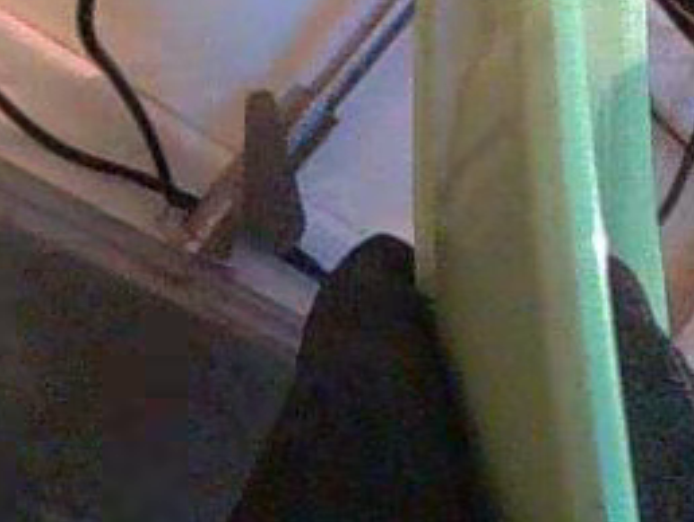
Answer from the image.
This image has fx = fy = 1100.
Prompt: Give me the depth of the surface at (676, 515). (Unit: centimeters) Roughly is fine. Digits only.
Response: 6

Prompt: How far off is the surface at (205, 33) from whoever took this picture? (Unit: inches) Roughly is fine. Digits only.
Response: 20

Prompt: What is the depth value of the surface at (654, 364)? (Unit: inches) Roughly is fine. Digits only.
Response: 3

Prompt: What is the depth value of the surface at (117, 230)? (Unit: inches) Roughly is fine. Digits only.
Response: 18

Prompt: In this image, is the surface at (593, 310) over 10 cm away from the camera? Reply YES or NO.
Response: NO

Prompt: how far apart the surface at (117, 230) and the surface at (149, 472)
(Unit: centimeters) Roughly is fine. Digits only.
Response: 11

